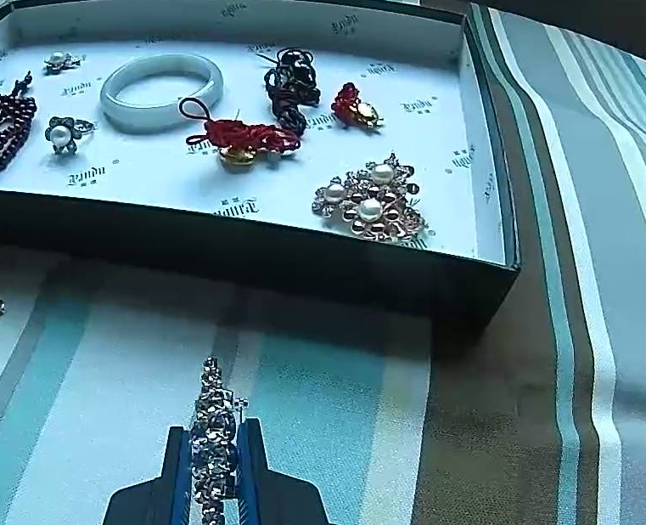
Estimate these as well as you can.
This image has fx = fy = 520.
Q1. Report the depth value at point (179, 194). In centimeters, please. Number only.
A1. 22.2

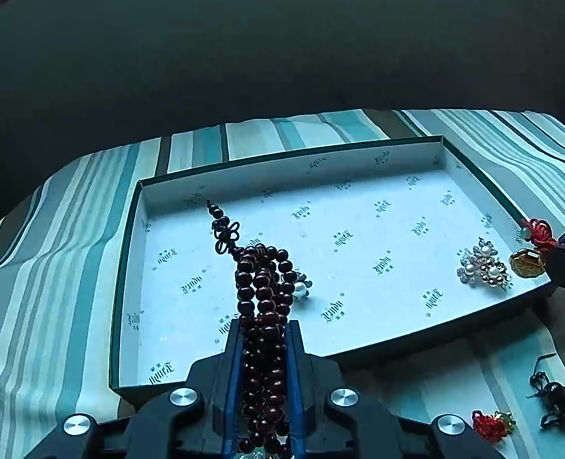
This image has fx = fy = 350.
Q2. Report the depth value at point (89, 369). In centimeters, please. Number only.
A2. 20.6

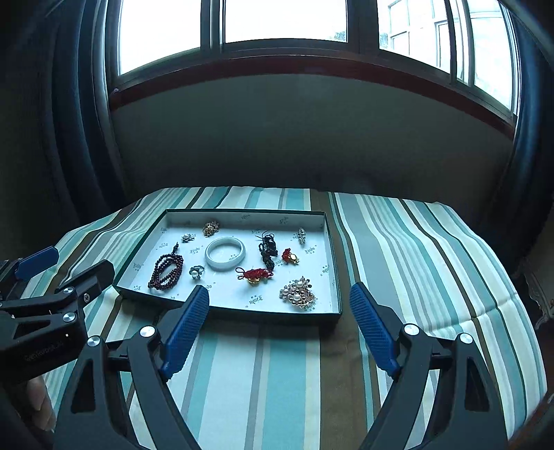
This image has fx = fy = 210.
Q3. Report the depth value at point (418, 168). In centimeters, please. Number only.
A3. 70.4

